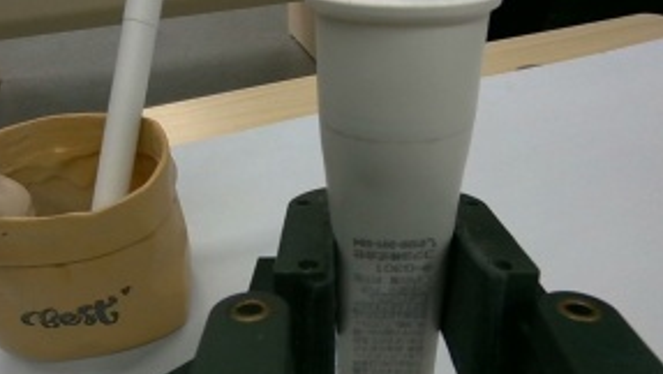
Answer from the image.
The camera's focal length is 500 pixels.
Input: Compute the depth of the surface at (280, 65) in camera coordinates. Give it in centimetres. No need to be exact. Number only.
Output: 200
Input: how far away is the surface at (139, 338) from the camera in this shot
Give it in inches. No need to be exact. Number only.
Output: 8
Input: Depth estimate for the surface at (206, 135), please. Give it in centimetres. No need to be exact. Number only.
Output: 38
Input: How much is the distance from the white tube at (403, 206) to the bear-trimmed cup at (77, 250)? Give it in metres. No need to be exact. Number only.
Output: 0.13
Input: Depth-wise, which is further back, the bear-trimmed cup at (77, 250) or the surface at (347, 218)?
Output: bear-trimmed cup at (77, 250)
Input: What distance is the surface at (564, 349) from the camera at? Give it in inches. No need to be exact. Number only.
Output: 2
